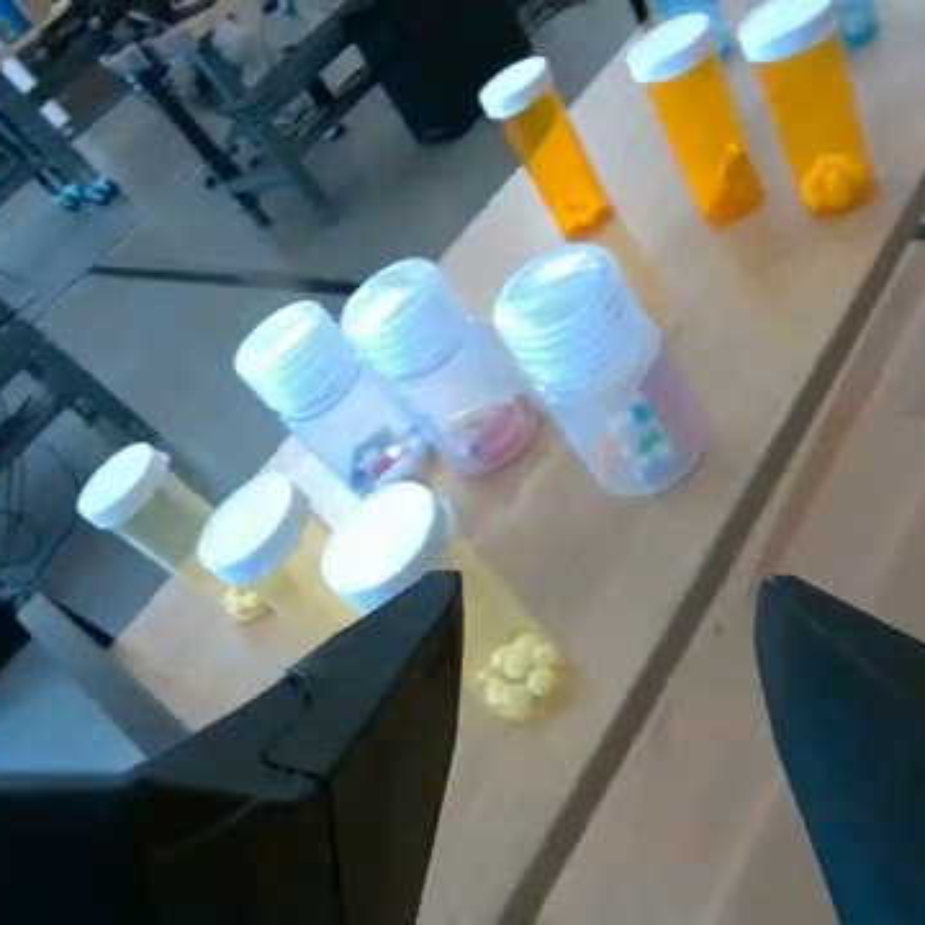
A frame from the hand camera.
Q1. If the yellow pill bottle at pixel (838,145) is handed over to where the yellow medicine bottle at pixel (520,98) sits, which way does it travel in the image, right or left?
(1) right
(2) left
A1. 2

Q2. If a lamp at the camera lit two equally pale objects, which would get more light, the yellow medicine bottle at pixel (520,98) or the white ribbed cap at pixel (255,525)?
(1) the white ribbed cap
(2) the yellow medicine bottle
A2. 1

Q3. The yellow pill bottle at pixel (838,145) would vanish from the frame earliest under a pan in which direction, right or left?
(1) right
(2) left
A3. 2

Q4. If paper is unrolled rightward across the image from beyond both, which of the white ribbed cap at pixel (255,525) or the yellow medicine bottle at pixel (520,98) vanishes under it first?
(1) the yellow medicine bottle
(2) the white ribbed cap
A4. 2

